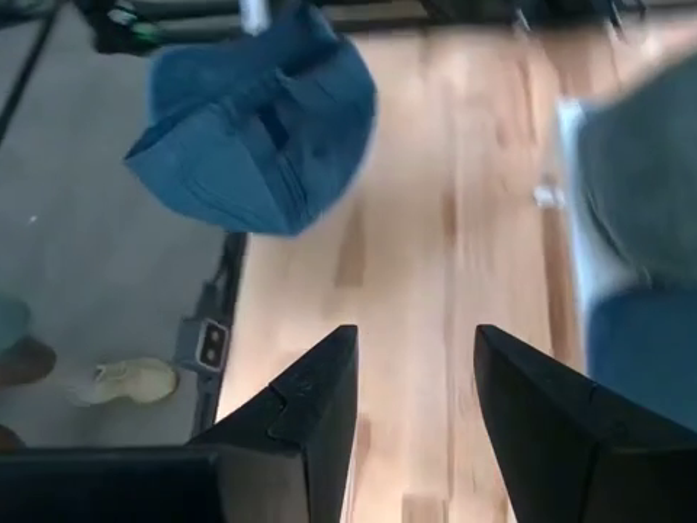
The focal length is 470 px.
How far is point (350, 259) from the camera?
49.8 centimetres

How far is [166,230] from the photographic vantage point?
1.623 meters

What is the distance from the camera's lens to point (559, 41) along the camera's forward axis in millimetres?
555

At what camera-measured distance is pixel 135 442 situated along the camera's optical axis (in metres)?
1.370

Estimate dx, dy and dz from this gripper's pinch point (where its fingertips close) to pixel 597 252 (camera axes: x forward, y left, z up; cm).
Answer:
(19.7, -15.0, 2.5)

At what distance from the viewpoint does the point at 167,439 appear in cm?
135.6

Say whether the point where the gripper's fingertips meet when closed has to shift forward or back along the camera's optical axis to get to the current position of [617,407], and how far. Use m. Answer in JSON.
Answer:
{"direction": "back", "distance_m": 0.044}

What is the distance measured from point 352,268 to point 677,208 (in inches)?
12.07

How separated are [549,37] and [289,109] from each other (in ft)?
1.235

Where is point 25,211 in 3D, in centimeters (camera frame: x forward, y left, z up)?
(178.5, 118.0, 18.4)

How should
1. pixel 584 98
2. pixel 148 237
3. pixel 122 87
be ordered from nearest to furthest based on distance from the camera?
pixel 584 98
pixel 148 237
pixel 122 87

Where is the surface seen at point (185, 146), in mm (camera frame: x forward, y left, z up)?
(371, 125, 89)

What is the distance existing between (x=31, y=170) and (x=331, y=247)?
1832mm

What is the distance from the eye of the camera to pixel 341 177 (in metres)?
0.381

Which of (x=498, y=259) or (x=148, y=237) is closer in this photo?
(x=498, y=259)

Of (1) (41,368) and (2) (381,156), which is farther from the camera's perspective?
(1) (41,368)

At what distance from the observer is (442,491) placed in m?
0.397

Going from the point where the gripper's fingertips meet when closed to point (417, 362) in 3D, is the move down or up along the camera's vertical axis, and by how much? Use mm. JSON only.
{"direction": "down", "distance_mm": 77}

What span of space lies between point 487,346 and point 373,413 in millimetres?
363

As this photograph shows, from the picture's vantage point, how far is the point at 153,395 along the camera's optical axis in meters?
1.376

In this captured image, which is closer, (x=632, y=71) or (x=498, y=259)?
(x=498, y=259)

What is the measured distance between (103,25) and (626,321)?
73.1cm

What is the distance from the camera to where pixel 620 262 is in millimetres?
292

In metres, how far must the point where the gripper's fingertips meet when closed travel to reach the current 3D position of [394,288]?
0.370

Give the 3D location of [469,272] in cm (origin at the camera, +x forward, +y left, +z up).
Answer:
(46.7, -12.2, -1.1)

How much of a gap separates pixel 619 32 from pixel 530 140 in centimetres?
19.0

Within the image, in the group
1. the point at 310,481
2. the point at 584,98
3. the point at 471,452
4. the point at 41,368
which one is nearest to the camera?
the point at 310,481
